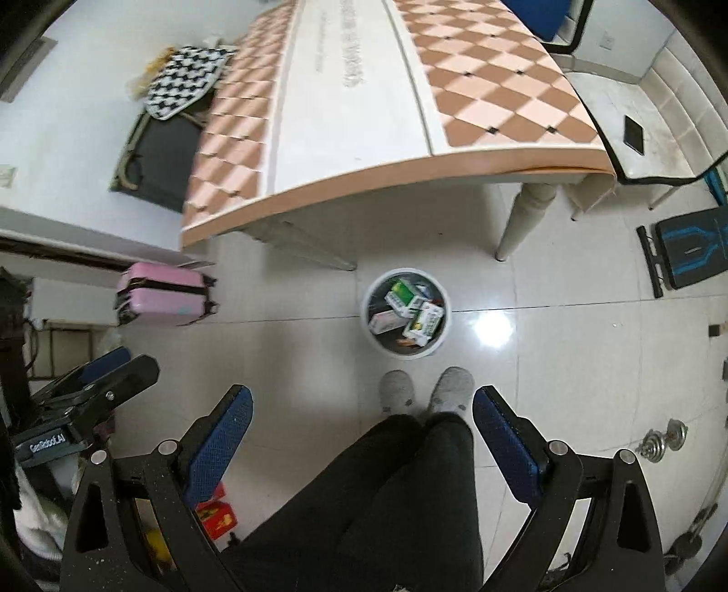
From the viewpoint of this shot, is the round white trash bin near x=409, y=315 under 100 cm away? Return a boolean. True
please estimate depth for the table near x=364, y=91
Round it. 32 cm.
Roughly how far is the pink suitcase near x=164, y=294 from the spot at x=216, y=242 in the actual scene? Round it. 45 cm.
